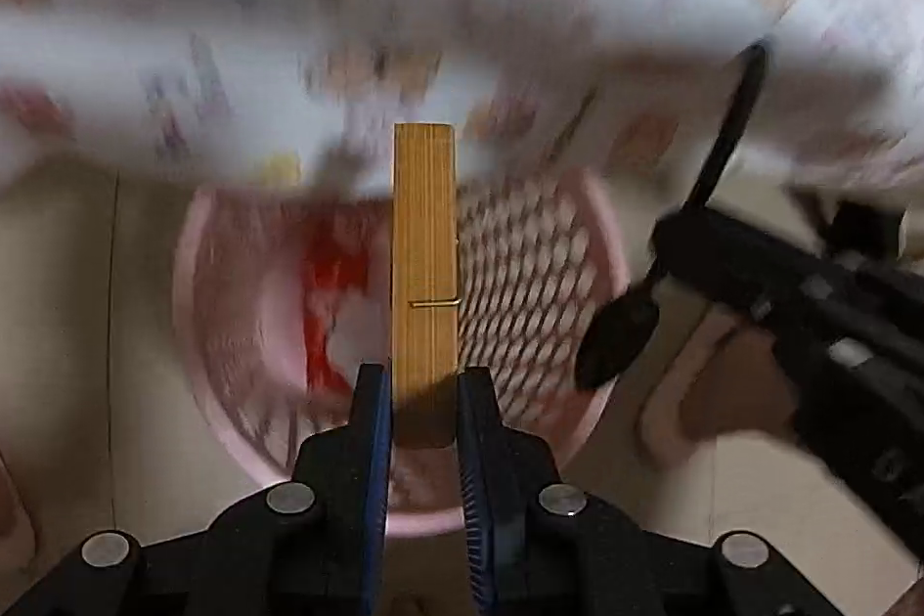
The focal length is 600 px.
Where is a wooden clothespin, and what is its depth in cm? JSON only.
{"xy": [425, 281], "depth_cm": 12.9}
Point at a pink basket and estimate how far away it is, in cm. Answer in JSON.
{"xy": [548, 251], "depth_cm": 38.0}
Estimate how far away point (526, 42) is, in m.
0.132
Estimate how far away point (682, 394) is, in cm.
54.4
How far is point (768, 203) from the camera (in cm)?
65.1
